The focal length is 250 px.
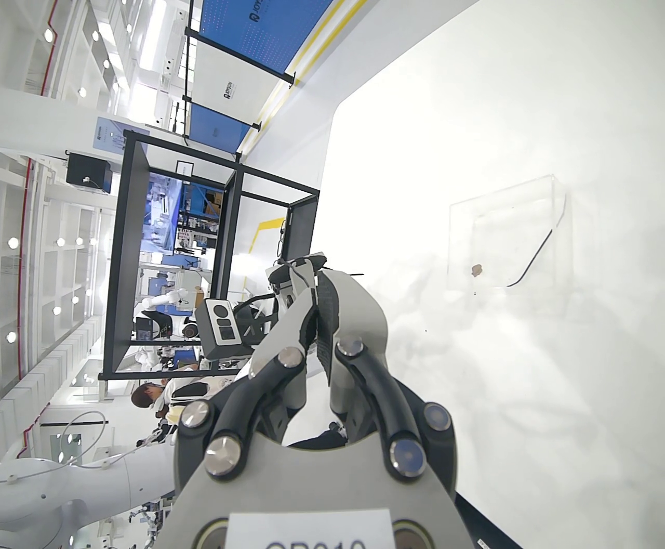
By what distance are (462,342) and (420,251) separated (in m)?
0.129

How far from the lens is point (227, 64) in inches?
114.38

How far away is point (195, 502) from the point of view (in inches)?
1.95

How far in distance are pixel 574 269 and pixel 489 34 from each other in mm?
313

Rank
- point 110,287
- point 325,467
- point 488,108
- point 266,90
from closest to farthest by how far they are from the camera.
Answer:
point 325,467
point 488,108
point 110,287
point 266,90

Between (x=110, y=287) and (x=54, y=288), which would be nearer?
(x=110, y=287)

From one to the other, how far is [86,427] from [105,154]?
443.4cm

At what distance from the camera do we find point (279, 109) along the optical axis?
347.9cm

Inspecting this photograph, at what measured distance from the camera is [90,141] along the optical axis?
149.91 inches

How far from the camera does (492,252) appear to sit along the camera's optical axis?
0.860ft

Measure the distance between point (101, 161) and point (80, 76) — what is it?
4.511 feet

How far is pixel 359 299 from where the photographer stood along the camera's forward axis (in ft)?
0.333

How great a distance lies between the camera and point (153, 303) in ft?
6.847

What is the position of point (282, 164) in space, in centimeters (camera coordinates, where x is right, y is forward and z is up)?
(-52.6, 294.3, 124.2)

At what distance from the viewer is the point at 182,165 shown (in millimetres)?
3662

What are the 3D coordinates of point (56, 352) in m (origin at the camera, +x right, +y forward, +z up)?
(-4.486, 3.836, -1.365)

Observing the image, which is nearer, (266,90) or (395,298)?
(395,298)
